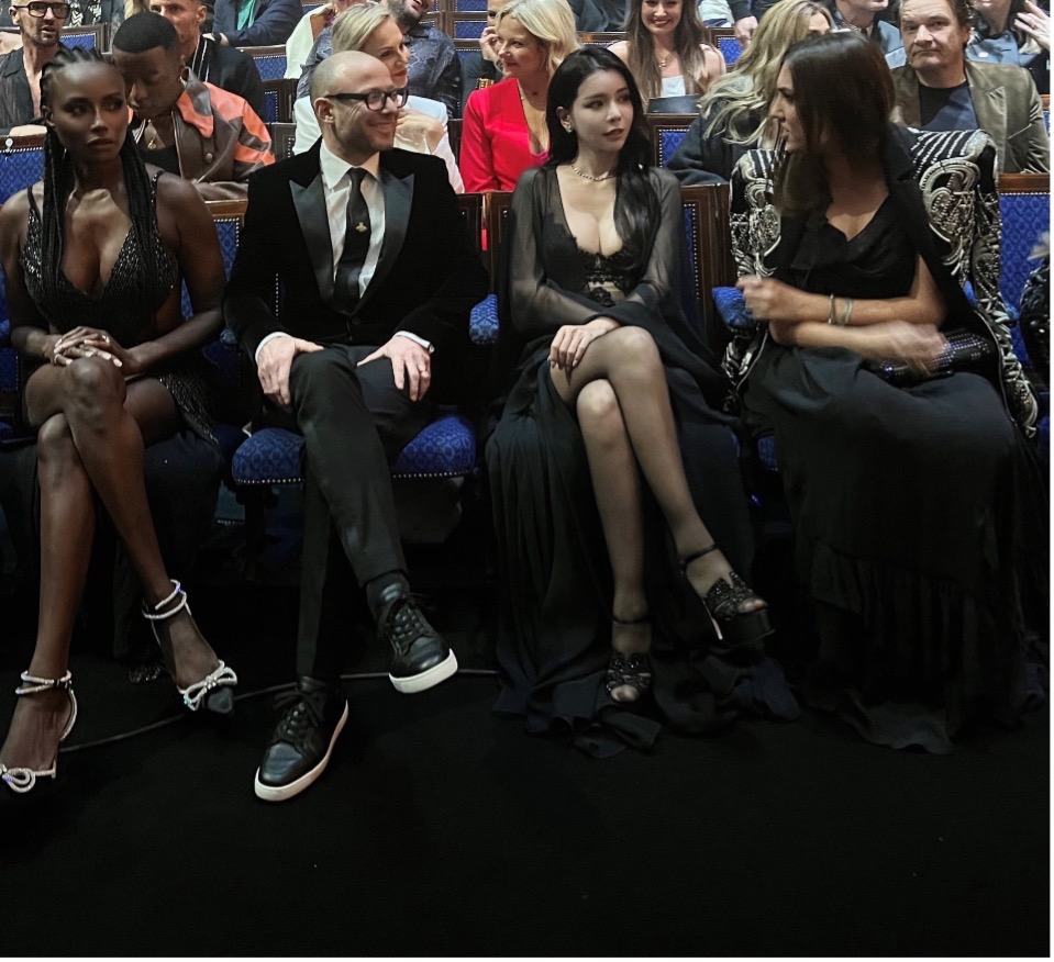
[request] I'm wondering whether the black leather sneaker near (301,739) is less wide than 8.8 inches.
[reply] Yes
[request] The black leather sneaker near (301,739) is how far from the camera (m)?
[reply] About 3.199 metres
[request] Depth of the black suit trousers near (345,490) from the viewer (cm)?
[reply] About 324.2 centimetres
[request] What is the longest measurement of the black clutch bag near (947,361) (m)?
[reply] About 0.244 metres
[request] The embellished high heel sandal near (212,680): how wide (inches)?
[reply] About 3.8 inches
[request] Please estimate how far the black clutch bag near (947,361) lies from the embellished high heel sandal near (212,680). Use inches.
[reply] About 60.4 inches
